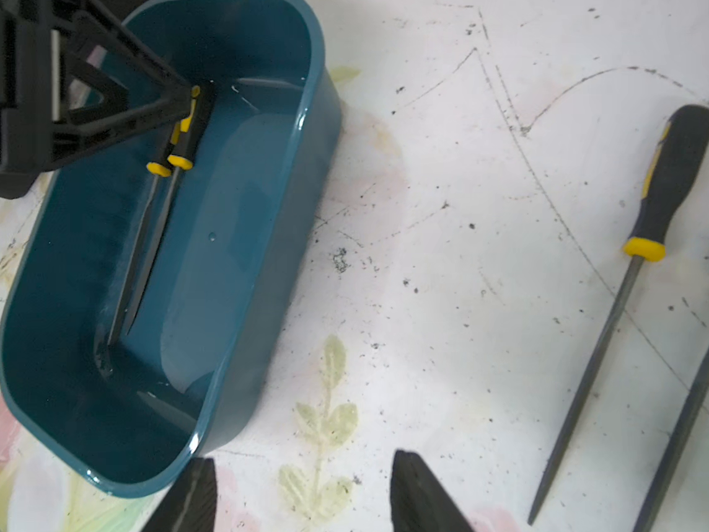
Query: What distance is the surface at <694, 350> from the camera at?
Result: 18.8cm
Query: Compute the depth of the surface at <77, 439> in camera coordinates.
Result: 20.1cm
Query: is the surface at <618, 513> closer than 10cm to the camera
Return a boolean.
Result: false
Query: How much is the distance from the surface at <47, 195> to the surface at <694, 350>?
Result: 33.4cm
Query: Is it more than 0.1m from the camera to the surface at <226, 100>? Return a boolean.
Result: true
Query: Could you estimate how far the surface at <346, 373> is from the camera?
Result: 22.7cm
